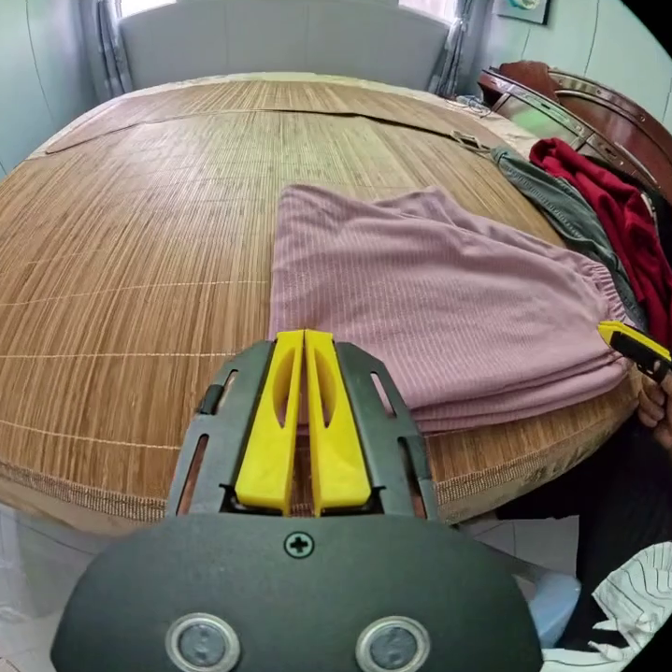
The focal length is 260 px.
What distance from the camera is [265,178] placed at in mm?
340

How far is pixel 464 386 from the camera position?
194 millimetres

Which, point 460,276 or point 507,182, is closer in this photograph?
point 460,276

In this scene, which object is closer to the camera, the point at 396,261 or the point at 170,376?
the point at 170,376

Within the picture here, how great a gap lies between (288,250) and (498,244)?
0.251 m

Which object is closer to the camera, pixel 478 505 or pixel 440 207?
pixel 478 505

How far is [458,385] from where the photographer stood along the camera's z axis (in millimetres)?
192

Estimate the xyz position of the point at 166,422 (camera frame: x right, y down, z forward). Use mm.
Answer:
(-120, 63, 158)

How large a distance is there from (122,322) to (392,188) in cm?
41.2

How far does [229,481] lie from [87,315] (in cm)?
25.5

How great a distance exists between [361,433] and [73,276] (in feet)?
1.141

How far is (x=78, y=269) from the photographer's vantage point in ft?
0.681

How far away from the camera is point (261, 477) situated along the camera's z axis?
0.063 m

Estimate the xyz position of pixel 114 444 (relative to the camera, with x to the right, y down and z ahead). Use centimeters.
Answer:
(-15.9, 8.1, 13.8)

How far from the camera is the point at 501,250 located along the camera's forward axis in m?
0.278

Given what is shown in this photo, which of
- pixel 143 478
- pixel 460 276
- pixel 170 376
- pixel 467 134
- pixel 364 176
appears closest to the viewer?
pixel 143 478

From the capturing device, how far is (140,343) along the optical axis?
0.182 metres

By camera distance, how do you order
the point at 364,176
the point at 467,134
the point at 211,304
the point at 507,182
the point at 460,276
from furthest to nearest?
1. the point at 467,134
2. the point at 507,182
3. the point at 364,176
4. the point at 460,276
5. the point at 211,304

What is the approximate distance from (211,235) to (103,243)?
0.495 ft

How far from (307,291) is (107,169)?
527mm

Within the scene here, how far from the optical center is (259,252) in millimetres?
257

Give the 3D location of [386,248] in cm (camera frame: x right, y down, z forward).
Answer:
(4.9, -8.3, 24.4)

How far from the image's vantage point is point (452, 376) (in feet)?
0.645
